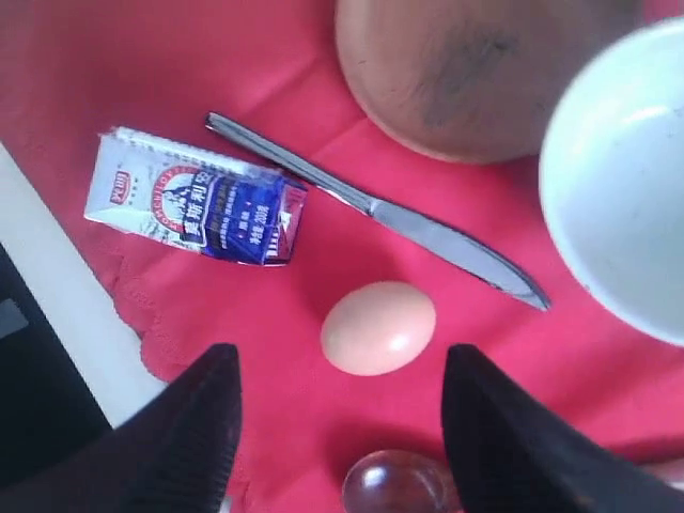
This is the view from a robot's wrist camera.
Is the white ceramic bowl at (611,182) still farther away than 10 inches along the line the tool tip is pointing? No
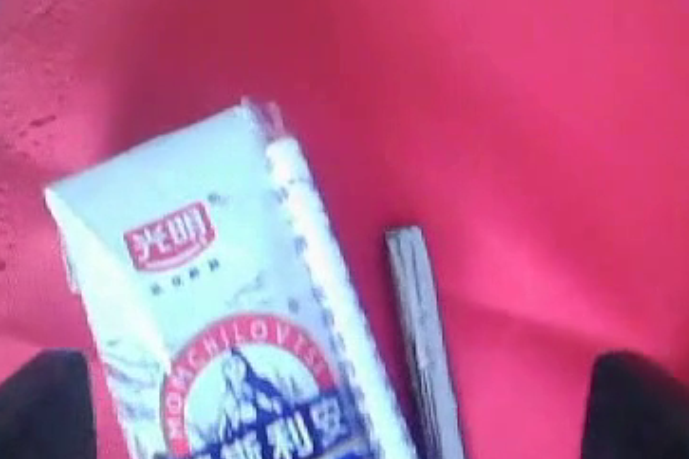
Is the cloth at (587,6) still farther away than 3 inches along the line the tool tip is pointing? Yes
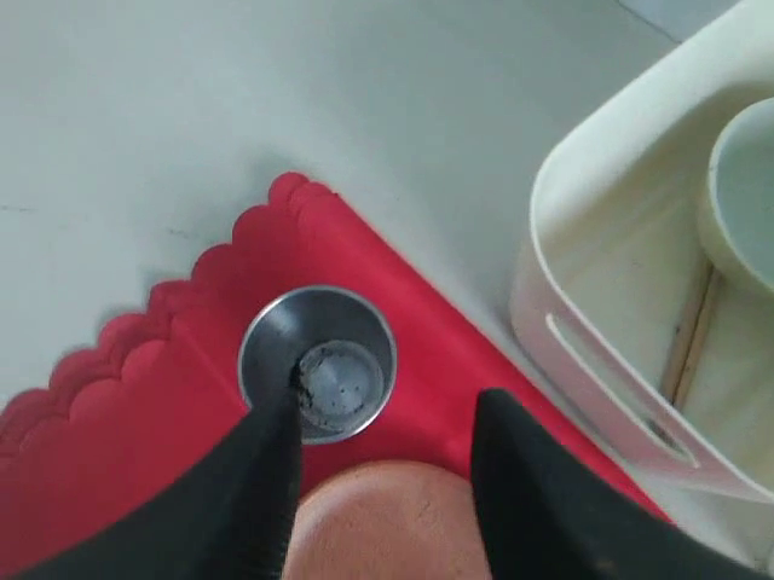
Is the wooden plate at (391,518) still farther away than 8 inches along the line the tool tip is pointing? No
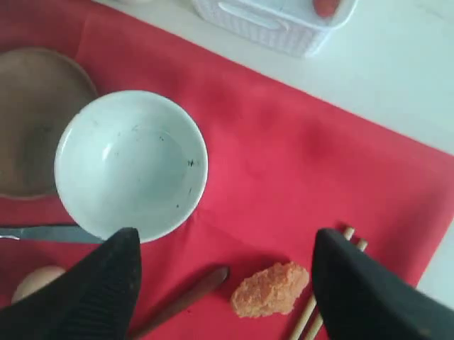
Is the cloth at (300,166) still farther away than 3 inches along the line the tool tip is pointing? Yes
